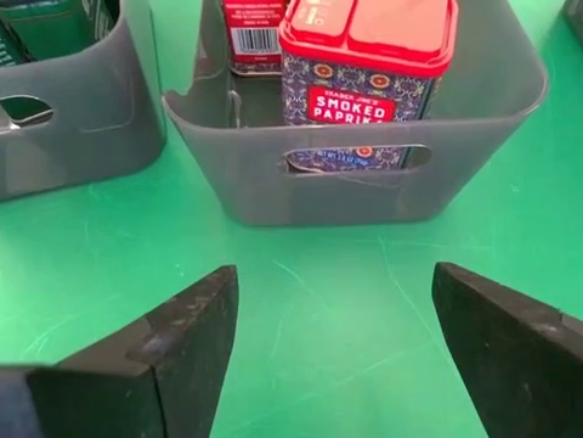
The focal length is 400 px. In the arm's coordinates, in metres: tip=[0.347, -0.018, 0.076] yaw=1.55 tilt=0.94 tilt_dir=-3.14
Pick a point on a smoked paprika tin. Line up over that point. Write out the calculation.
Smoked paprika tin: pixel (357, 110)
Spot straight below the gripper: (323, 364)
Offset right in the picture ≈ 0.017 m
Offset up in the picture ≈ 0.093 m
Picture right, in the arm's axes = (cos(yaw), sin(yaw)) = (cos(1.55), sin(1.55)) = (0.021, 1.000)
Picture up, in the arm's axes = (-sin(yaw), cos(yaw)) = (-1.000, 0.021)
Move = offset right × picture right + offset up × picture up = 0.017 × (0.021, 1.000) + 0.093 × (-1.000, 0.021) = (-0.093, 0.019) m
New position = tip + move = (0.347, -0.018) + (-0.093, 0.019) = (0.254, 0.001) m
Distance to move = √((-0.093)² + 0.019²) = 0.095 m
Lined up to begin with (within 0.02 m)? 0.095 ≥ 0.02, so no
